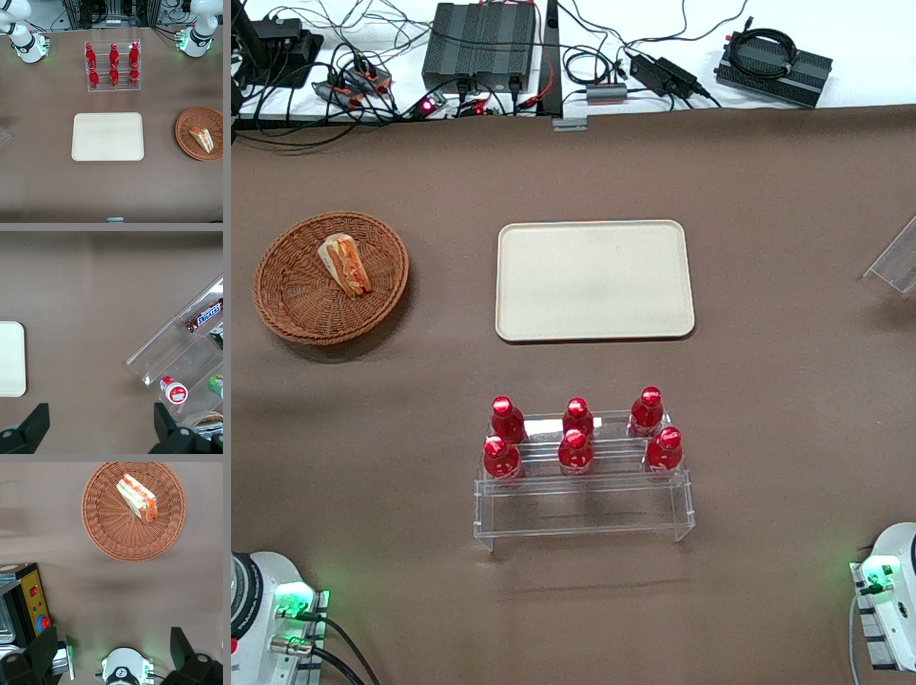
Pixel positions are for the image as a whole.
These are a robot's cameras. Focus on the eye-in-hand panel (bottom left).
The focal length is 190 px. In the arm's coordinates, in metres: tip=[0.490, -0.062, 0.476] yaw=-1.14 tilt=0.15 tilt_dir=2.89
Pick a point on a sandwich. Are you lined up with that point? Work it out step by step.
Sandwich: pixel (138, 497)
Going straight down, the gripper lands at: (139, 543)
Gap right in the picture ≈ 0.003 m
Gap up in the picture ≈ 0.129 m
Picture right, in the arm's axes = (cos(yaw), sin(yaw)) = (cos(-1.14), sin(-1.14)) = (0.418, -0.909)
Picture up, in the arm's axes = (-sin(yaw), cos(yaw)) = (0.909, 0.418)
Move = gap right * picture right + gap up * picture up = 0.003 * (0.418, -0.909) + 0.129 * (0.909, 0.418) = (0.119, 0.051) m
Goal = tip + move = (0.490, -0.062) + (0.119, 0.051) = (0.609, -0.011) m
Length of the move = sqrt(0.119^2 + 0.051^2) = 0.129 m
Lined up (within 0.02 m)? 0.129 >= 0.02, so no
